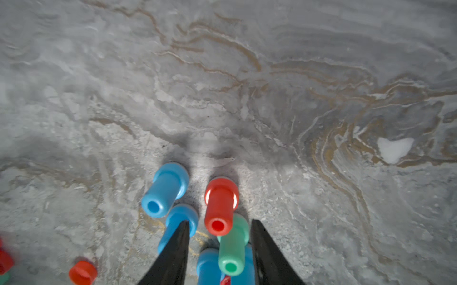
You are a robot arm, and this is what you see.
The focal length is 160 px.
Could you work out how far sideways the hand must move to line up with the red stamp? Answer: 0.002 m left
tcp to the red stamp along the approach axis, how far Answer: 0.009 m
